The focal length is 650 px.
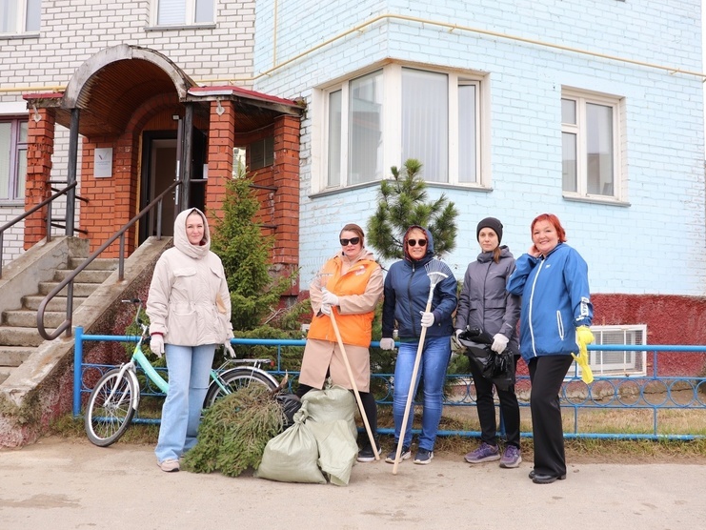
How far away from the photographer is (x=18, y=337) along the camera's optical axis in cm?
654

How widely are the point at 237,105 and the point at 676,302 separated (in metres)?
6.20

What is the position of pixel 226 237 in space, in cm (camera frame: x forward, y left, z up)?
(618, 121, 26)

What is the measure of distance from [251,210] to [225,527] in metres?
3.34

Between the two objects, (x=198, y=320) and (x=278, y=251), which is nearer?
(x=198, y=320)

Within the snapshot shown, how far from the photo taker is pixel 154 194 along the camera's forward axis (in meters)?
10.9

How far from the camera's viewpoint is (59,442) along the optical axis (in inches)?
212

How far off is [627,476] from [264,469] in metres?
2.59

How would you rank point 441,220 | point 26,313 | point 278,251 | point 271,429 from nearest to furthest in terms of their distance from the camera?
point 271,429, point 441,220, point 26,313, point 278,251

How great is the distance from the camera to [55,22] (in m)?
10.0

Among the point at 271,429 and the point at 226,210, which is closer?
the point at 271,429

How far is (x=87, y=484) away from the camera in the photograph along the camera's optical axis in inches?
171

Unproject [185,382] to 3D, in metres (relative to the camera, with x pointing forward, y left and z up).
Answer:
(4.78, 1.24, -0.87)

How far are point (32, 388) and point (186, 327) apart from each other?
1.64m

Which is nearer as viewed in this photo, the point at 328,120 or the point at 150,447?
the point at 150,447

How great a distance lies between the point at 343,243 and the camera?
16.3ft

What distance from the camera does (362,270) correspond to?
4957 millimetres

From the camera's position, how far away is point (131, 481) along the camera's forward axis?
4.40 metres

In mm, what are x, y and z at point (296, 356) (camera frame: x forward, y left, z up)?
(5961, 517, -837)

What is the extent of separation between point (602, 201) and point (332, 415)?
17.1ft

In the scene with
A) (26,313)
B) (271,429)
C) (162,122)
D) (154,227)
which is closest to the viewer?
(271,429)

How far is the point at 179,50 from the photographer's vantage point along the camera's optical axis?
9621 mm

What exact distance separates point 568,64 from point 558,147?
1066mm
